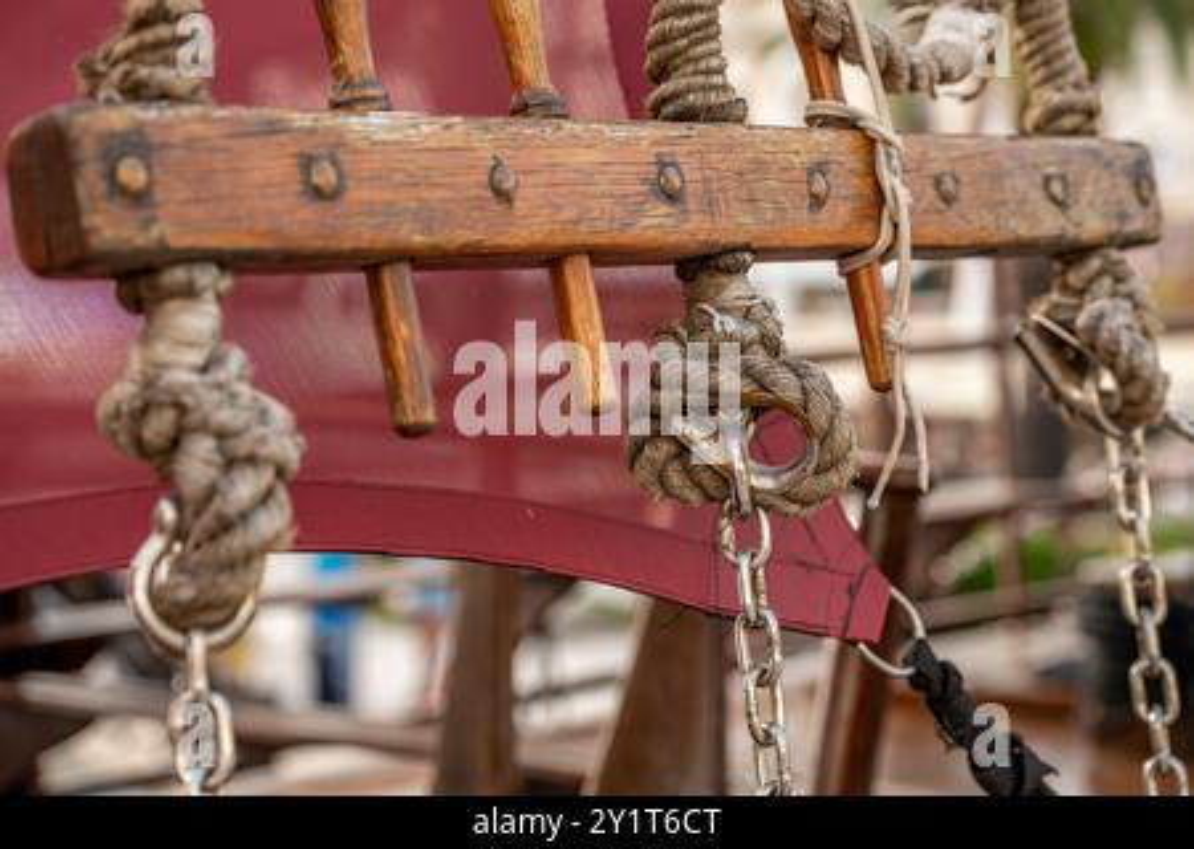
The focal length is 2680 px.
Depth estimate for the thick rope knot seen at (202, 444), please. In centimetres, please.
Its depth is about 146.8 centimetres.
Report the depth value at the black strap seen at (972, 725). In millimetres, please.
The black strap seen at (972, 725) sits about 1966 millimetres away.
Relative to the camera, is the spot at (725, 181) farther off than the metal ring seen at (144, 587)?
Yes
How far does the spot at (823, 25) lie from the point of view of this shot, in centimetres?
About 181.6 centimetres.
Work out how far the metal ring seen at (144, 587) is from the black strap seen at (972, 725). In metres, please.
It comes to 0.735 metres.
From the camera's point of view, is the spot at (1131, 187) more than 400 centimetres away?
No
